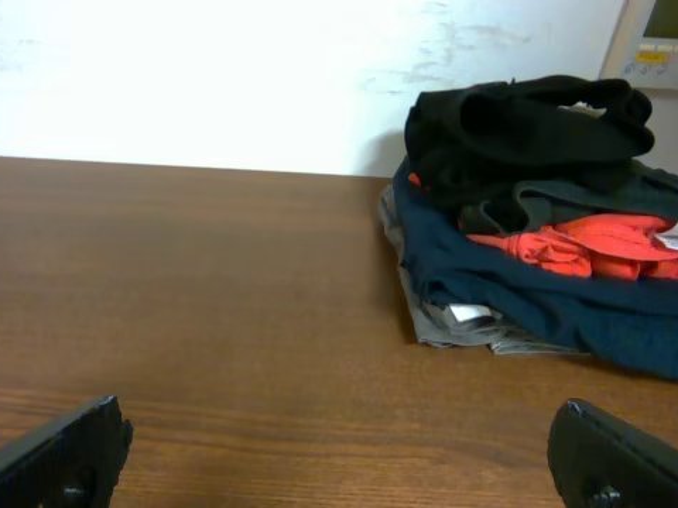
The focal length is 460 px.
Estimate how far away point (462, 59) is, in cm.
54.1
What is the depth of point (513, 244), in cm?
34.8
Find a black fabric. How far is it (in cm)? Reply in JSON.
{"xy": [528, 203], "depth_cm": 35.0}
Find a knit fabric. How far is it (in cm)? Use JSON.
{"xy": [673, 329], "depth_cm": 32.1}
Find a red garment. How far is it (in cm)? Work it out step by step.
Position in the image: (603, 244)
Edge pixels: (609, 215), (609, 275)
Size in the image = 275 - 215 = 60 px
True size: about 4.8 cm
Depth = focal length * true size / size in the image = 460 * 4.8 / 60 = 36.8 cm
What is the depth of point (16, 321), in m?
0.35
